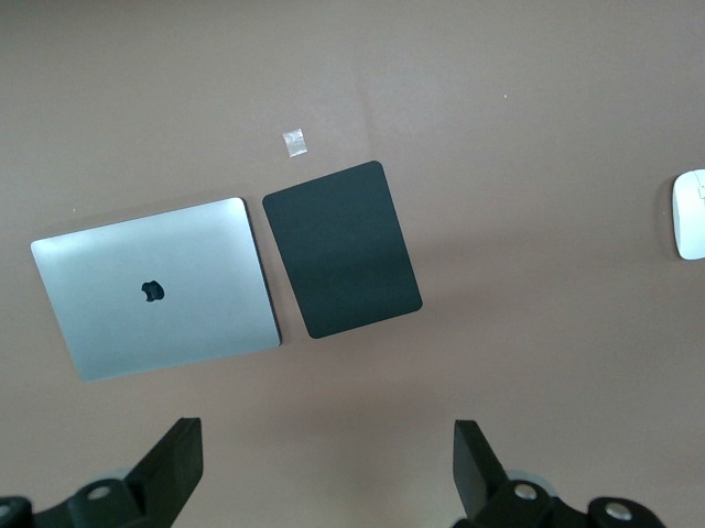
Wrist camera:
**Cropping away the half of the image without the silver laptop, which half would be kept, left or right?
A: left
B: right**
A

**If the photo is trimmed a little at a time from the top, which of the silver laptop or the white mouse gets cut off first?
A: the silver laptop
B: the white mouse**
B

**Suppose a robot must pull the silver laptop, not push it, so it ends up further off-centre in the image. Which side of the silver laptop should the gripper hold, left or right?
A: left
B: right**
A

